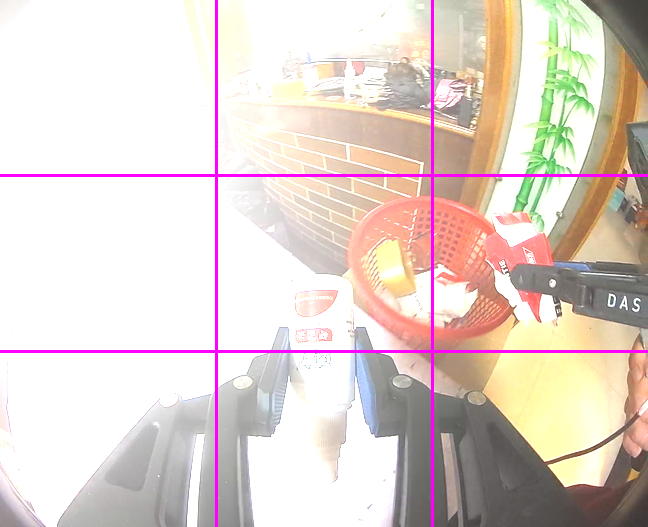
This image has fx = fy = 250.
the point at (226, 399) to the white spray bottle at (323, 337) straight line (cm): 4.6
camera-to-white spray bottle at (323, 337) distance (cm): 9.7
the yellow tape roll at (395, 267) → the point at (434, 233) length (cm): 9.7
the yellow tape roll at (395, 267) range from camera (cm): 29.4
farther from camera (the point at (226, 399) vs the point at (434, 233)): point at (434, 233)
